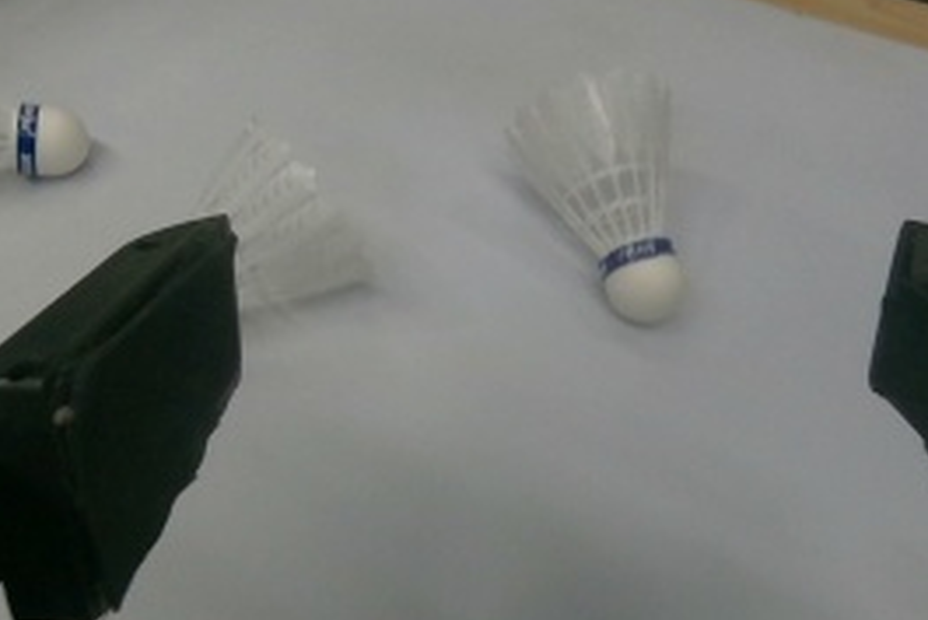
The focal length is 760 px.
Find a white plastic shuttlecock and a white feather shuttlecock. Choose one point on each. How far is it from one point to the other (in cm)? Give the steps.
White plastic shuttlecock: pixel (590, 138), depth ≈ 25.4 cm
White feather shuttlecock: pixel (302, 246), depth ≈ 21.8 cm
Gap in the image plane ≈ 9.4 cm
Depth gap = 25.4 - 21.8 = 3.6 cm
Distance = √(gap in the image plane² + depth gap²) = √(9.4² + 3.6²) = 10.1 cm
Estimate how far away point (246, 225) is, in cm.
21.8
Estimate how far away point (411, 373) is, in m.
0.241
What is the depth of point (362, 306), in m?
0.258
